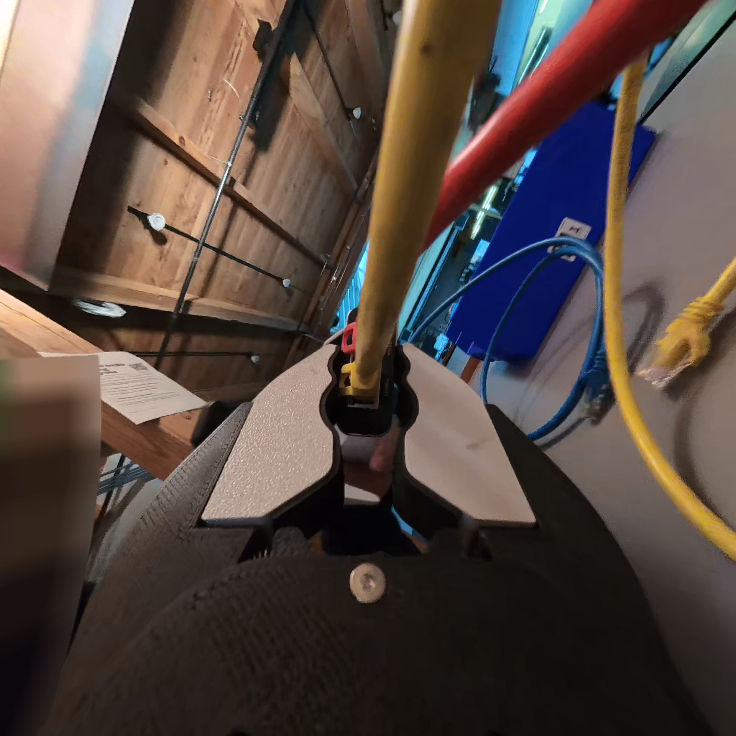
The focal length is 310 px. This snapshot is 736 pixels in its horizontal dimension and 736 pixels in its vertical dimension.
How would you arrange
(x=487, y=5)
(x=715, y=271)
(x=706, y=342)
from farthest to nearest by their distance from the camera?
(x=715, y=271), (x=706, y=342), (x=487, y=5)

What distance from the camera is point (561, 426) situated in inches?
8.58

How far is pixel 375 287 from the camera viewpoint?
0.220ft

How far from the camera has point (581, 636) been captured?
0.146 feet

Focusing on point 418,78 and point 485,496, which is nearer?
point 418,78

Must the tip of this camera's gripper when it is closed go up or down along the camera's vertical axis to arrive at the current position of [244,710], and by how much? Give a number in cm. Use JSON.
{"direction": "down", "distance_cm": 5.0}

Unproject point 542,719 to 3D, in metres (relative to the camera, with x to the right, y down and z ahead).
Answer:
(0.021, 0.043, 0.038)

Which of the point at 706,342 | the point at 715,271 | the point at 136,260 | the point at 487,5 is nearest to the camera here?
the point at 487,5

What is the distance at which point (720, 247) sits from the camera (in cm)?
15.3

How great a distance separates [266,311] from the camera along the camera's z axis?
4.83 meters

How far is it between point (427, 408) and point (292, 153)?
15.067 feet

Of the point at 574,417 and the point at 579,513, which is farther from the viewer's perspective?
the point at 574,417

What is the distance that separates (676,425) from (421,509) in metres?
0.13

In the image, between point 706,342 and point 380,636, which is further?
point 706,342

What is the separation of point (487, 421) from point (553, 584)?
0.133ft

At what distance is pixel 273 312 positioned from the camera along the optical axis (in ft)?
16.31

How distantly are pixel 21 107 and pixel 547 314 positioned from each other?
2.09 metres

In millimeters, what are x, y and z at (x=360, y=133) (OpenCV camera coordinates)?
(-117, -3673, 4838)

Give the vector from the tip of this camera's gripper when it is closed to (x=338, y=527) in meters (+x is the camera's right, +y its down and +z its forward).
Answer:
(-0.023, 0.130, 0.091)

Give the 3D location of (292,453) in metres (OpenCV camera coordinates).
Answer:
(-0.019, 0.021, 0.077)

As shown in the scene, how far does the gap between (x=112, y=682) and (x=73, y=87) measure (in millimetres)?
1931

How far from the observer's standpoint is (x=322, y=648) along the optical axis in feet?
0.14

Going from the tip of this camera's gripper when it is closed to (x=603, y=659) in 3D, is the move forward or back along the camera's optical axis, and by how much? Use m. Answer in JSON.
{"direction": "back", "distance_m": 0.102}

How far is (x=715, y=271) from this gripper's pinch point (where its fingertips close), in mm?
171

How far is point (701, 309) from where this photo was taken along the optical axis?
0.13 metres

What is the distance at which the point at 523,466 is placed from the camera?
74mm

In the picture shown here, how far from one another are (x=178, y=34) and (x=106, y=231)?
1478mm
